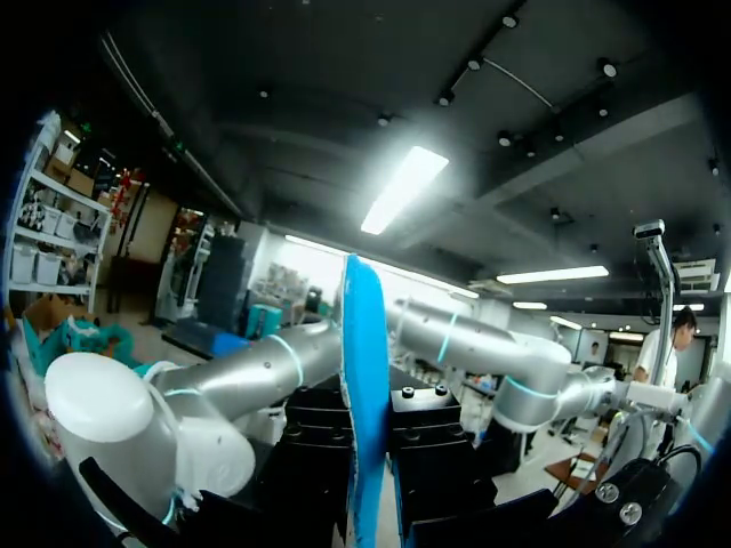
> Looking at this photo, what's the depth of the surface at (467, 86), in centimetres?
148
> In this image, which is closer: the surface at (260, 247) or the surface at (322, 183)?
surface at (322, 183)
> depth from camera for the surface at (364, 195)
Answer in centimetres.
452
